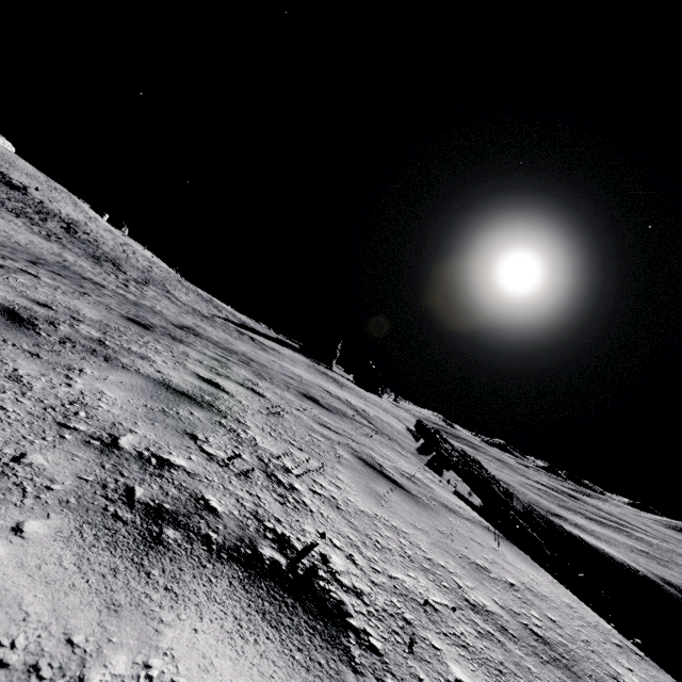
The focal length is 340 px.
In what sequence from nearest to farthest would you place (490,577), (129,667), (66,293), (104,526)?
1. (129,667)
2. (104,526)
3. (490,577)
4. (66,293)

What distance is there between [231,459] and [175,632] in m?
1.30

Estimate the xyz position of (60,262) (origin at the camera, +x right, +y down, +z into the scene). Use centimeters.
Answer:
(-1332, -371, 1617)

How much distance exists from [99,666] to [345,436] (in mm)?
4838

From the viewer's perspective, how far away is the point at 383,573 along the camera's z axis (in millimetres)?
1775

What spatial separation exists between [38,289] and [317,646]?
662 cm

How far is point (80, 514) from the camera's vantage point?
108 cm

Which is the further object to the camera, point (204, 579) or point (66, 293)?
point (66, 293)

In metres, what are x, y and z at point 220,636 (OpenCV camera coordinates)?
(-0.32, 0.77, 0.89)

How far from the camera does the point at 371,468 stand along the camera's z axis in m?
4.19

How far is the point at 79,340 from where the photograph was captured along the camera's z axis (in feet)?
10.8

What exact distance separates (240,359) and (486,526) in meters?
7.38

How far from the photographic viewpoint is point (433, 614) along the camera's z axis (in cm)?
166

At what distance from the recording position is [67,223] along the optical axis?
37000mm

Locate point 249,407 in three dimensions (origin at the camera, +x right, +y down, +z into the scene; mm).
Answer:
(-1057, 772, 3955)

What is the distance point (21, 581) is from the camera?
2.60 ft

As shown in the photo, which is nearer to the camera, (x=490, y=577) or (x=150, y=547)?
(x=150, y=547)

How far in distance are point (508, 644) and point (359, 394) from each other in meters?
27.7

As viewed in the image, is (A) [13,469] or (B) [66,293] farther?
(B) [66,293]

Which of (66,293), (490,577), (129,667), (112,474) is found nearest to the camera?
(129,667)

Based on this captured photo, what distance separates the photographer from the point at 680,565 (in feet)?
234

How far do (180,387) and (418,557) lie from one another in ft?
8.21

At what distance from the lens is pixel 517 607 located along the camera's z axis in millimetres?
2391
